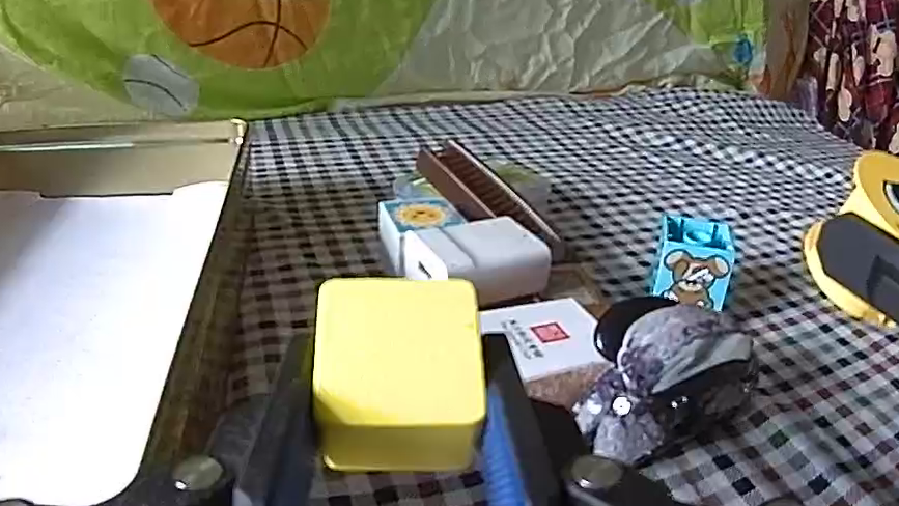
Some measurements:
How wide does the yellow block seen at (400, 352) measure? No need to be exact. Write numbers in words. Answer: Three centimetres.
